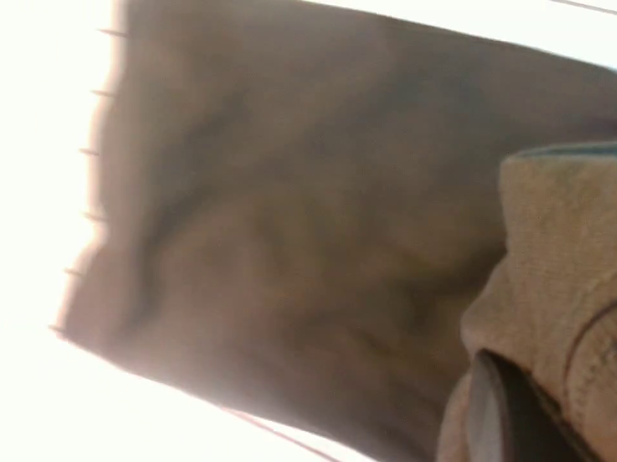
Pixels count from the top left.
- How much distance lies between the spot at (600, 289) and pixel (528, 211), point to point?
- 0.022 metres
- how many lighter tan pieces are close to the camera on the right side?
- There is one lighter tan piece close up on the right.
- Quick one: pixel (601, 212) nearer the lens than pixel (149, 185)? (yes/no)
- Yes
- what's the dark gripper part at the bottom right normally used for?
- It's used for grasping and holding things.
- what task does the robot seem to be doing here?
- It seems to be handling fabric, possibly to fold or arrange it.
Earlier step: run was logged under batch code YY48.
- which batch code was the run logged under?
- The run was logged under batch code YY48.
